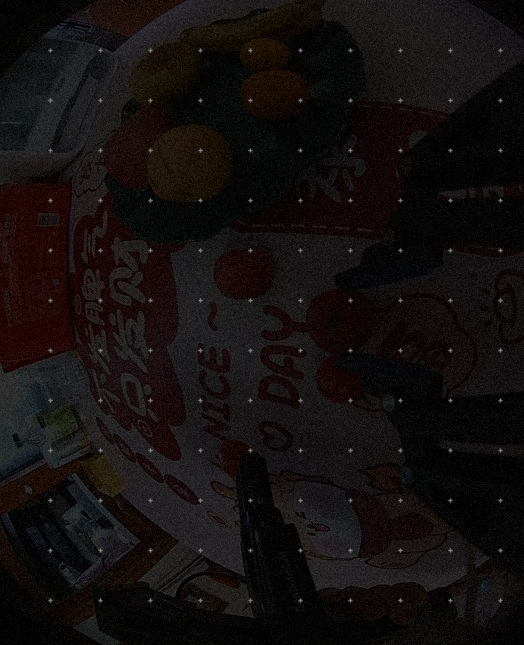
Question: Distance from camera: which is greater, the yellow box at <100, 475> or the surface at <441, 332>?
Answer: the yellow box at <100, 475>

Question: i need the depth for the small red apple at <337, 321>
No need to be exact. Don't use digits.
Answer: one hundred ten millimetres

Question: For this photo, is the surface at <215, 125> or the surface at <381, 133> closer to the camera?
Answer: the surface at <381, 133>

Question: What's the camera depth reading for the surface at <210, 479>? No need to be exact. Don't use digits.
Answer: two hundred twenty-seven millimetres

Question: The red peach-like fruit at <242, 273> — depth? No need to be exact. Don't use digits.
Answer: one hundred twenty-six millimetres

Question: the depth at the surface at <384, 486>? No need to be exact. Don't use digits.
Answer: one hundred forty-seven millimetres

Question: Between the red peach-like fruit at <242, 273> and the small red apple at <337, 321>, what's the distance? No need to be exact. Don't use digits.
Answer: fifty-five millimetres

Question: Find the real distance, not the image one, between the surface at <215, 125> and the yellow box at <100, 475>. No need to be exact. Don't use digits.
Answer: six hundred thirty-eight millimetres

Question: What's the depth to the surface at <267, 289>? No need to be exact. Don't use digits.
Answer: one hundred forty-one millimetres

